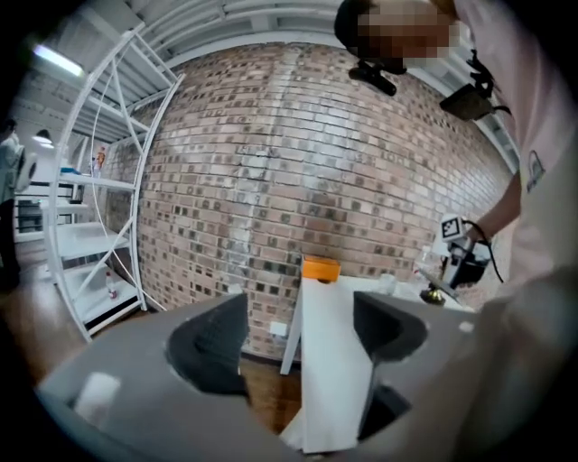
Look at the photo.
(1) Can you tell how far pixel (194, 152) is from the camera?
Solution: ~610 mm
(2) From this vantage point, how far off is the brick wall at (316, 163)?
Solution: ~598 mm
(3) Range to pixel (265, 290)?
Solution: ~652 mm
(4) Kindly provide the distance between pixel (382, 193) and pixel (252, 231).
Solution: ~666 mm
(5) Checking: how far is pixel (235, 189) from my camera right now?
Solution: ~620 mm
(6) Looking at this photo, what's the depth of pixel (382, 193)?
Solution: ~596 mm
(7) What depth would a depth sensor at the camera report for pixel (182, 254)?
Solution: ~656 mm
